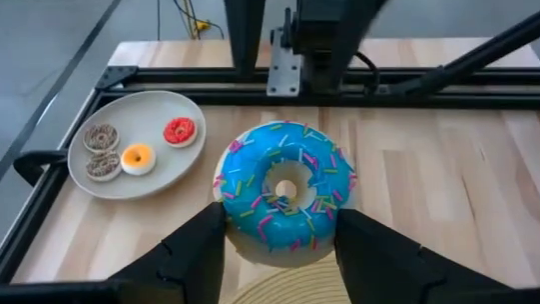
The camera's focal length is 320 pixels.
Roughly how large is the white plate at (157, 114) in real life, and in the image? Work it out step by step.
True span ≈ 19.8 cm
Edges: (69, 174), (203, 116)
Span in the image = √((203 − 69)² + (174 − 116)²) = 146 px
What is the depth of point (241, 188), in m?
0.10
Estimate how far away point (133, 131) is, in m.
0.50
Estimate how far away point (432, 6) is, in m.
2.08
